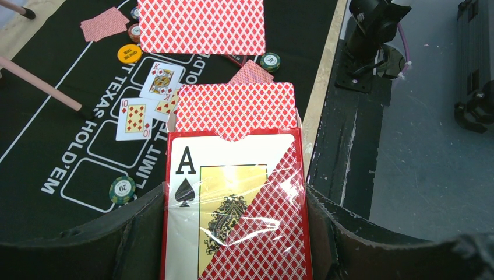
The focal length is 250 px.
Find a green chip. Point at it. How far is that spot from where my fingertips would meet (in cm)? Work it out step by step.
Where the fingertips would meet: at (237, 183), depth ≈ 14.8 cm
Green chip: at (122, 190), depth ≈ 40.0 cm
Forward = object depth − fingertip depth = 40.0 − 14.8 = 25.2 cm
Right of the fingertips ≈ -19.9 cm
Down from the fingertips ≈ 5.3 cm
Distance = √(forward² + right² + down²) = √(25.2² + (-19.9)² + 5.3²) = 32.5 cm
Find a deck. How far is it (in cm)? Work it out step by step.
Location: (236, 111)
Edges: (175, 112), (296, 110)
Size in the image = √((296 − 175)² + (112 − 110)²) = 121 px
Real size ≈ 6.1 cm
Depth = focal length × real size ÷ size in the image = 250 × 6.1 ÷ 121 = 12.6 cm
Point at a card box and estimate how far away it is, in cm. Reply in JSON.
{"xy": [232, 198], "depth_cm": 10.9}
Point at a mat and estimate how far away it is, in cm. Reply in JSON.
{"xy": [296, 28], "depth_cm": 56.3}
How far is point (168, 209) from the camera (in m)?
0.109
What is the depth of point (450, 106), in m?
0.492
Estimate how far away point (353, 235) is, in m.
0.071
